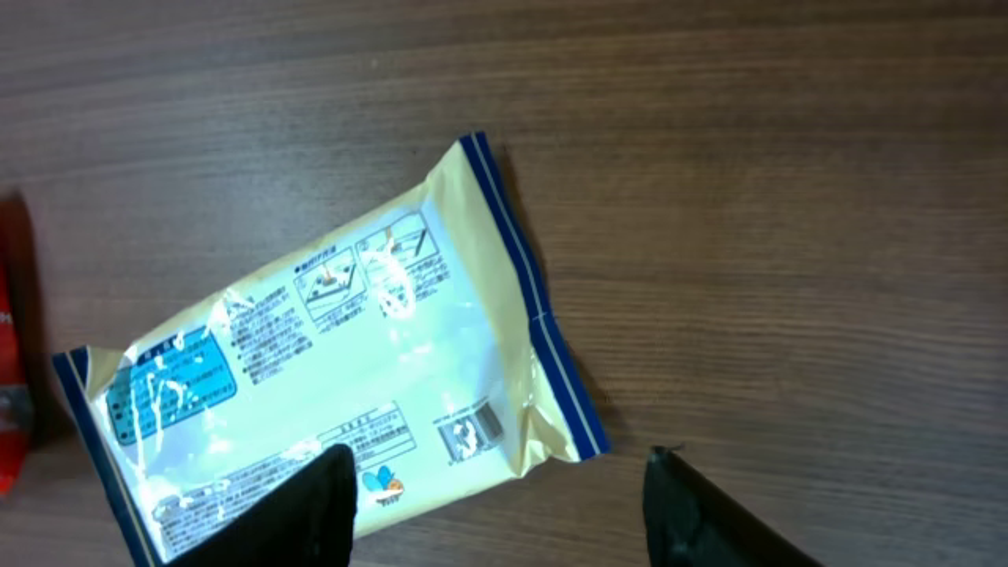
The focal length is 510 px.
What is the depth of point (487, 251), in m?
0.200
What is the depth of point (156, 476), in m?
0.222
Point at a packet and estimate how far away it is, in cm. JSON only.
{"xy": [380, 347], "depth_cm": 20.2}
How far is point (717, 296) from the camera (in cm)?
20.0
